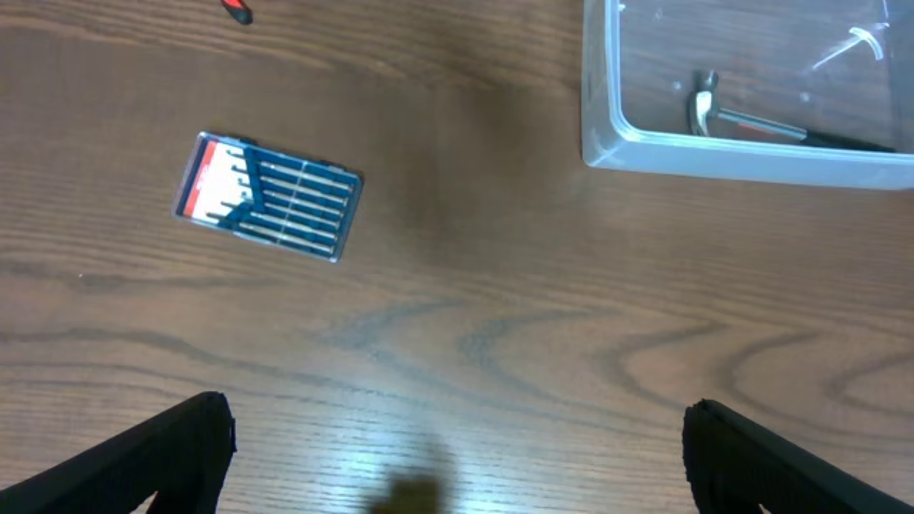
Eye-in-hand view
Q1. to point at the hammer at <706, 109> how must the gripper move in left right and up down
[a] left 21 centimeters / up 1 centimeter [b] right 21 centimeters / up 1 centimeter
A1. [b] right 21 centimeters / up 1 centimeter

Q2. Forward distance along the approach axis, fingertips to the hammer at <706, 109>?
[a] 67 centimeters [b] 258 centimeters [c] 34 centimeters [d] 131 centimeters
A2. [c] 34 centimeters

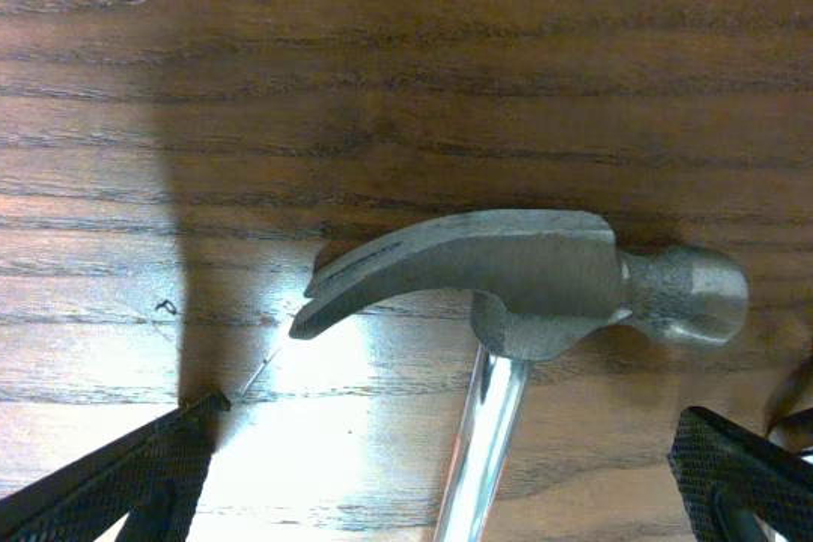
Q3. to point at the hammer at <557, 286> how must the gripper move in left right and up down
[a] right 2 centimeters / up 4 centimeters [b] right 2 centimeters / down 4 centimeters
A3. [a] right 2 centimeters / up 4 centimeters

